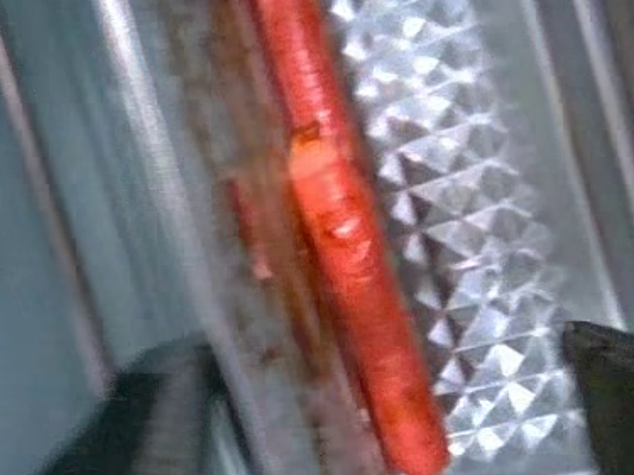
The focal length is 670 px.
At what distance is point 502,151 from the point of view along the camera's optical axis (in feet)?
0.853

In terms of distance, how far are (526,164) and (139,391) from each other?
21.3 centimetres

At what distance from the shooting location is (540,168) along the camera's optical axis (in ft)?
0.847

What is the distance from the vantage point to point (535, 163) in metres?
0.258

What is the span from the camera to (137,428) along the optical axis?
0.069 m

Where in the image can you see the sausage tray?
(337, 394)

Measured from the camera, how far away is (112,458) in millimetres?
66

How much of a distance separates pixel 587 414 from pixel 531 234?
174 millimetres

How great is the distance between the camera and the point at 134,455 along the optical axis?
66 mm

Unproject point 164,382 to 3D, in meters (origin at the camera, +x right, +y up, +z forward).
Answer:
(-0.018, -0.017, 0.077)

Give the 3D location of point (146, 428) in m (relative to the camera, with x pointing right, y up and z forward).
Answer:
(-0.018, -0.020, 0.069)

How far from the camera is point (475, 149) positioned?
0.262 metres

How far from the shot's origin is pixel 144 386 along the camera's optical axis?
0.253 ft
